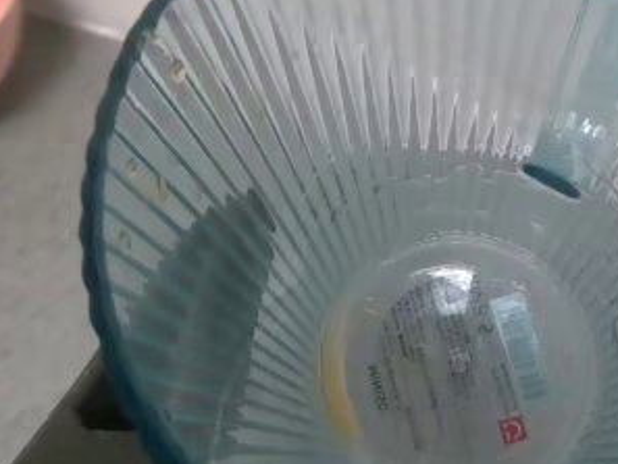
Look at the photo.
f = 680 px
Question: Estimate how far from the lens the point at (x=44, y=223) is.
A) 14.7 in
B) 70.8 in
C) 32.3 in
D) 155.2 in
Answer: A) 14.7 in

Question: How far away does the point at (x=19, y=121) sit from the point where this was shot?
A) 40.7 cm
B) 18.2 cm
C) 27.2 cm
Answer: A) 40.7 cm

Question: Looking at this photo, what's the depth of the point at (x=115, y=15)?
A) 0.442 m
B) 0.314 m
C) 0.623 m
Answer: A) 0.442 m

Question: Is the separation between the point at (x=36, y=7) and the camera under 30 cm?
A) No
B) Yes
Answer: A) No

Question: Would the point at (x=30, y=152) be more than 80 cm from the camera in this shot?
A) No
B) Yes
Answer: A) No

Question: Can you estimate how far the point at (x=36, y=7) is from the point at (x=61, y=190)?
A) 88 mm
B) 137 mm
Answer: B) 137 mm

